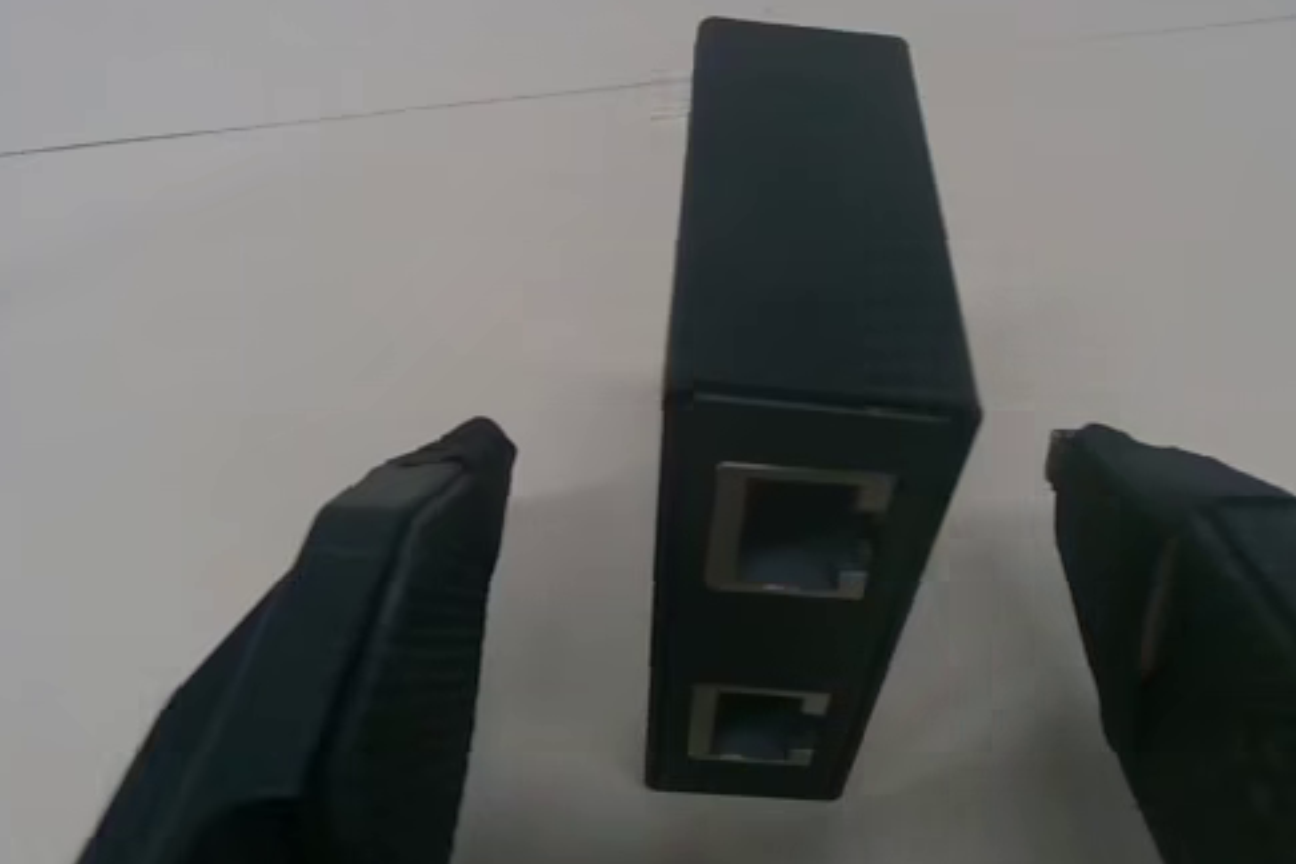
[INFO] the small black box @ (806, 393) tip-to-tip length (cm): 7
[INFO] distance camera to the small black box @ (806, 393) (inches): 3
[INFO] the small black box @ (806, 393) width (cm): 2
